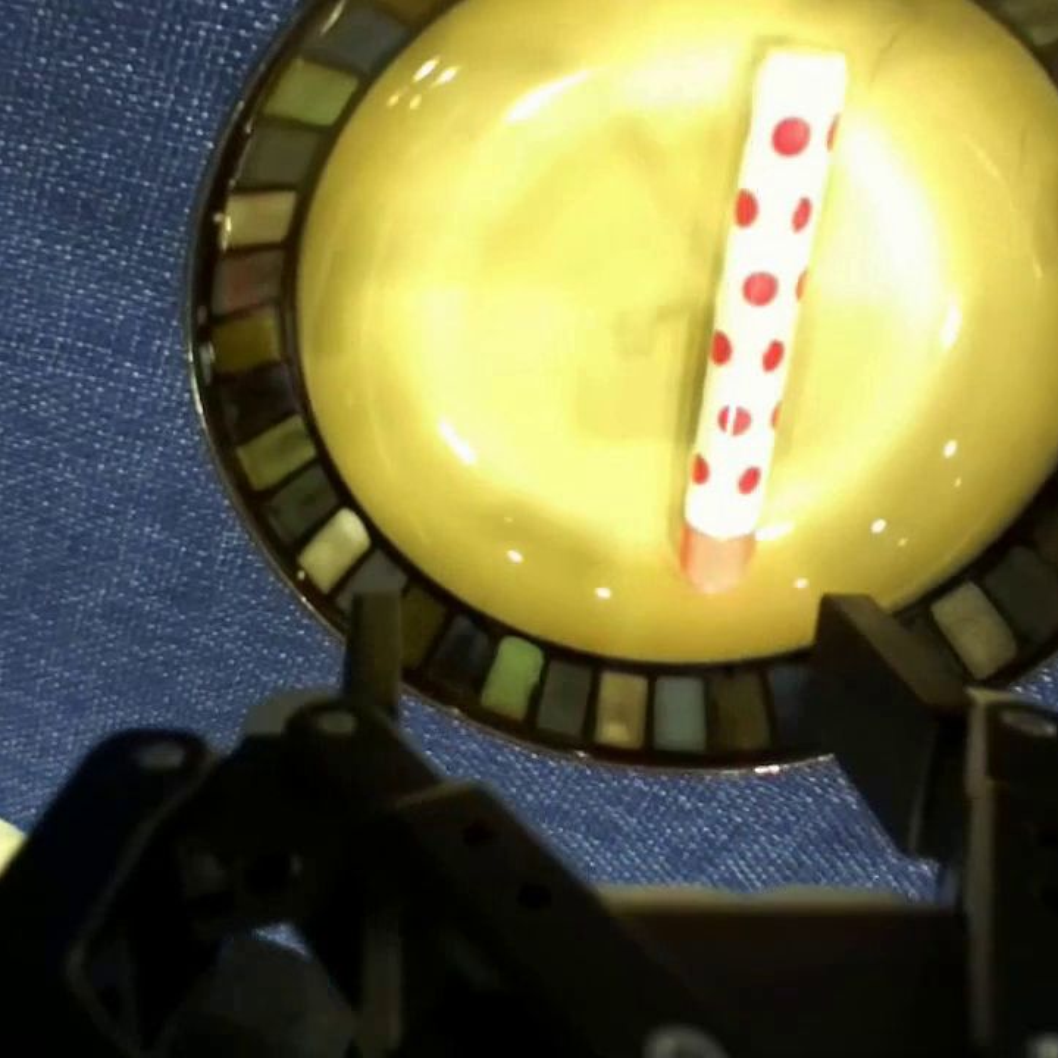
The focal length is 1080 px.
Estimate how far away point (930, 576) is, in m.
0.243
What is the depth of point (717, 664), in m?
0.265
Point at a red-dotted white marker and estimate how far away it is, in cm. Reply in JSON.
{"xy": [800, 85], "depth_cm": 21.2}
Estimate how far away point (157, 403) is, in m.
0.306
